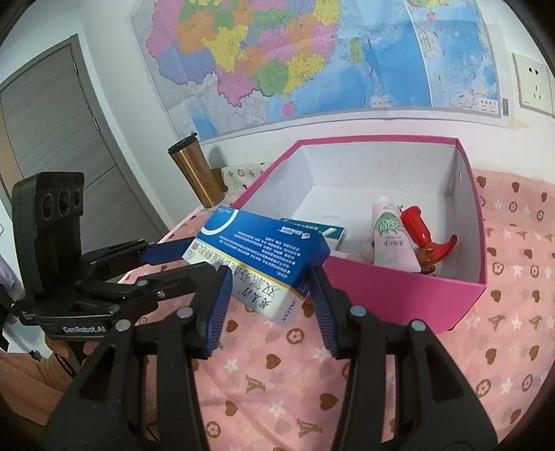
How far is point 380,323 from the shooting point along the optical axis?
0.216ft

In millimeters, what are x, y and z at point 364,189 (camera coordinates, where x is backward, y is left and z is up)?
(-368, -176, 52)

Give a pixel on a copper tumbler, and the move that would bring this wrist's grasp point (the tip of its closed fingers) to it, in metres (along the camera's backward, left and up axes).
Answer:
(196, 173), offset (-0.386, 0.187, 0.148)

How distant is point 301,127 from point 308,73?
0.12 metres

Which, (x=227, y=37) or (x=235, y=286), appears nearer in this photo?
(x=235, y=286)

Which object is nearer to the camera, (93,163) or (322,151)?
(322,151)

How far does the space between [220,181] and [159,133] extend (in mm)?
448

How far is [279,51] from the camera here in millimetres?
310

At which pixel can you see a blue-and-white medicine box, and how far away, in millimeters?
(257, 253), 135 millimeters

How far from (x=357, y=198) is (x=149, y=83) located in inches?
31.61

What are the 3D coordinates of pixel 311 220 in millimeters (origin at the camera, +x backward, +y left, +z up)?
(-362, -72, -5)

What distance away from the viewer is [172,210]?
132.2 cm

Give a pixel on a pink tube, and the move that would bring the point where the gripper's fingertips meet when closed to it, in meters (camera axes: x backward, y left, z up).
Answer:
(392,239), offset (-0.080, -0.136, 0.012)

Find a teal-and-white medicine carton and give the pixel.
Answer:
(323,231)

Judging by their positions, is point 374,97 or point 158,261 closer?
point 158,261

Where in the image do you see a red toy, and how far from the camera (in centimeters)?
(420, 229), 22.4 centimeters

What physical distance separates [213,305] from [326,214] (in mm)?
305

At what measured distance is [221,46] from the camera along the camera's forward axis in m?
0.36

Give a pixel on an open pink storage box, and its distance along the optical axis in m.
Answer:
(399, 288), 0.135 m

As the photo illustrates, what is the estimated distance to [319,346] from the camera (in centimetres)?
19.7

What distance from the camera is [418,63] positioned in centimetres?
19.1

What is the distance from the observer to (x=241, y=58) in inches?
14.17

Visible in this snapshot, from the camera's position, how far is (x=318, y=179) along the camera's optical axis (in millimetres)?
429
